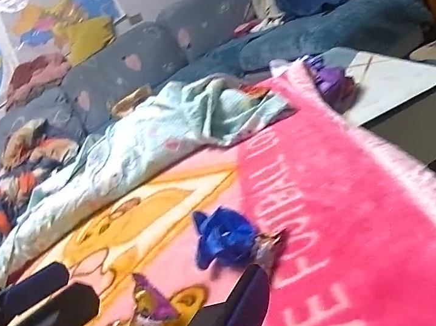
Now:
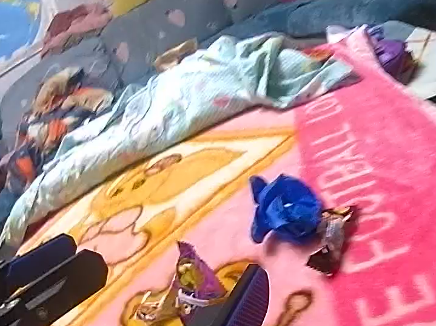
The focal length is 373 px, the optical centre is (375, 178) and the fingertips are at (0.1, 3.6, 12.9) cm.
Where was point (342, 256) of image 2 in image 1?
[272, 273]
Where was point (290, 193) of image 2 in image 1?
[228, 223]
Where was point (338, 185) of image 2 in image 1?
[272, 212]
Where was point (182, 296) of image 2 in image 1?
[141, 320]
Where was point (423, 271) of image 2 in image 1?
[339, 279]
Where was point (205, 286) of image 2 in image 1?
[160, 310]
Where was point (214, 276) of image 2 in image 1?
[168, 302]
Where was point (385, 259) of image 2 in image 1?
[308, 272]
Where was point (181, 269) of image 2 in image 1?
[137, 297]
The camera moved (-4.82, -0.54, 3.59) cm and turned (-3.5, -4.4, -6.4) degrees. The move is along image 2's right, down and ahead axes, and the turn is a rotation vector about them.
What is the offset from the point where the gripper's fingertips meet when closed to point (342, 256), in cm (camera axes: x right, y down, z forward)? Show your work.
Same point in image 1: (272, 273)
Lens distortion: too large to triangulate
Estimated depth: about 29.4 cm
Right of the camera = (x - centre x) * depth / focal length = (342 - 375) * 29.4 / 373 = -2.6 cm
Down from the camera = (y - centre y) * depth / focal length = (256 - 178) * 29.4 / 373 = 6.1 cm
From the fingertips = (right, down, depth) - fingertips = (-2.6, 6.1, 29.4) - (0.1, 3.6, 12.9) = (-2.7, 2.5, 16.5) cm
If I closed now, would that point be between the fingertips? no
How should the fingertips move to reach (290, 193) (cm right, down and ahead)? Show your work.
Same point in image 1: (228, 223)
Lens distortion: too large to triangulate
Estimated depth: about 34.0 cm
Right of the camera: about -7.9 cm
Down from the camera: about 1.4 cm
From the fingertips = (right, down, depth) - fingertips = (-7.9, 1.4, 34.0) - (0.1, 3.6, 12.9) = (-8.0, -2.2, 21.1) cm
If I closed now, would that point be between the fingertips? no
